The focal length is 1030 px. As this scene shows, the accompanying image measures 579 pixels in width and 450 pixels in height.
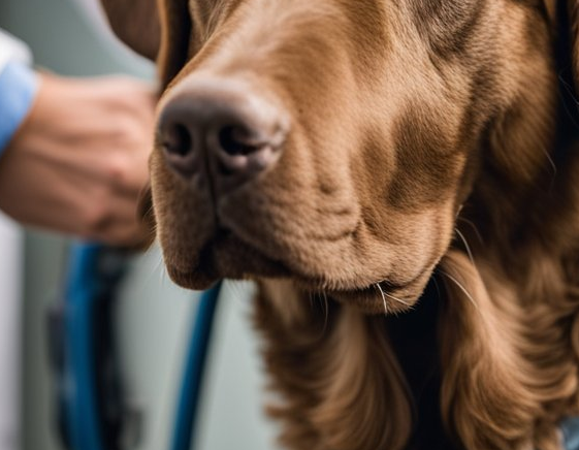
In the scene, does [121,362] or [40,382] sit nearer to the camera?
[121,362]

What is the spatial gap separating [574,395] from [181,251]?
1.48 ft

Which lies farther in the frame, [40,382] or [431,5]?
[40,382]

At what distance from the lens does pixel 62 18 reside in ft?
7.49

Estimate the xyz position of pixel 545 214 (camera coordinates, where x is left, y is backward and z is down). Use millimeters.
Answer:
(-275, -1089, -11)

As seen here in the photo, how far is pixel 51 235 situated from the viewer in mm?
2278

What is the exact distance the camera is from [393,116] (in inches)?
37.3

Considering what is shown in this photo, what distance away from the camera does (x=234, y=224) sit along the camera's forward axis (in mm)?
877

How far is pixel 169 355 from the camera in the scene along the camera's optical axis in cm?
248

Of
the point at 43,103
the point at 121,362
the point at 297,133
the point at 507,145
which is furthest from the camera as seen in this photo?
the point at 121,362

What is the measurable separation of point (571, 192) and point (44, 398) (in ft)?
5.22

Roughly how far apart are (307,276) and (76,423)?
0.62m

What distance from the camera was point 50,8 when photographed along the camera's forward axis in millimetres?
2275

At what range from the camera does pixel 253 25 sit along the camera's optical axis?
3.07 feet

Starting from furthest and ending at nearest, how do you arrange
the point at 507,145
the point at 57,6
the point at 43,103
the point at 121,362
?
1. the point at 57,6
2. the point at 121,362
3. the point at 43,103
4. the point at 507,145

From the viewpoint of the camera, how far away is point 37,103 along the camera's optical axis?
1.25 meters

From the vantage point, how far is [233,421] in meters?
2.56

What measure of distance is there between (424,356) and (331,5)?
1.39 feet

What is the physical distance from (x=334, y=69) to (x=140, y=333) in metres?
1.59

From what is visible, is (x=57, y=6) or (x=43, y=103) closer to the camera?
(x=43, y=103)

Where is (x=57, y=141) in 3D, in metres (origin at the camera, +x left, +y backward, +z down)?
(0.28, -1.26, -0.10)

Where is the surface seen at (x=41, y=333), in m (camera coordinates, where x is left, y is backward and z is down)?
(0.54, -2.35, 0.24)

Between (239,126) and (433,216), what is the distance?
260 mm
